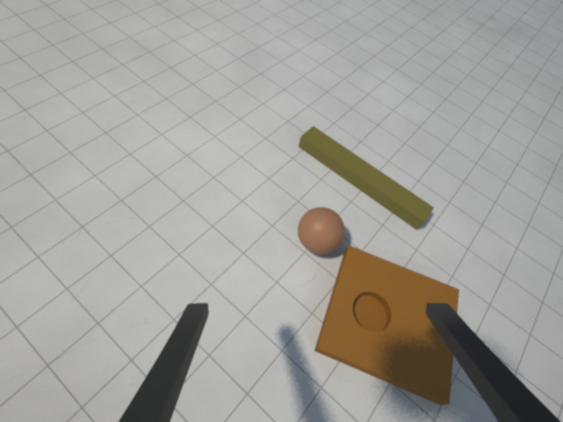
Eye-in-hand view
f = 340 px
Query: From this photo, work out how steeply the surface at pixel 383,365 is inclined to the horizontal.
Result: roughly 0 deg
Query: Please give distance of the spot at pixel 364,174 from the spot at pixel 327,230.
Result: roughly 0.064 m
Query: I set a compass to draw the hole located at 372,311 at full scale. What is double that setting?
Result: roughly 0.021 m
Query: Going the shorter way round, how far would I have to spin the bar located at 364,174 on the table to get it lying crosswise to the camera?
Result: roughly 39 deg
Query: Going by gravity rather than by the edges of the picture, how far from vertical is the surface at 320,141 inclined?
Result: roughly 90 deg
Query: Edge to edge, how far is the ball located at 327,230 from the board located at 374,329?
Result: roughly 0.006 m
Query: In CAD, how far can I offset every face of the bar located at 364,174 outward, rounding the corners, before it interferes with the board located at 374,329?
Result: roughly 0.035 m
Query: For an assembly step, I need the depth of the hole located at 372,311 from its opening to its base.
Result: roughly 0.006 m
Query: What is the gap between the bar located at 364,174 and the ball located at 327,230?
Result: roughly 0.039 m
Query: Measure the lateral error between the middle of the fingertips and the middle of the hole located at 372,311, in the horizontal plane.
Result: roughly 0.050 m
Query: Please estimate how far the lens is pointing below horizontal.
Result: roughly 58 deg
